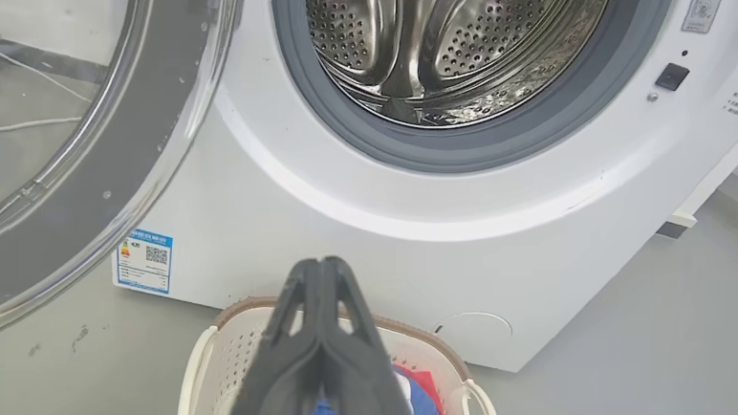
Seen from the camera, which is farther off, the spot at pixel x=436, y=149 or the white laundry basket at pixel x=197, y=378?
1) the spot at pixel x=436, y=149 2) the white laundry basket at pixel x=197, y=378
1
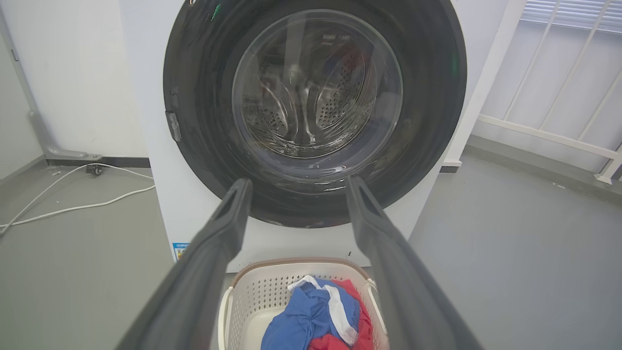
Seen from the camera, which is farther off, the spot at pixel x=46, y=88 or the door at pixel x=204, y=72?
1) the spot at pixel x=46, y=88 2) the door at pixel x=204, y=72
1
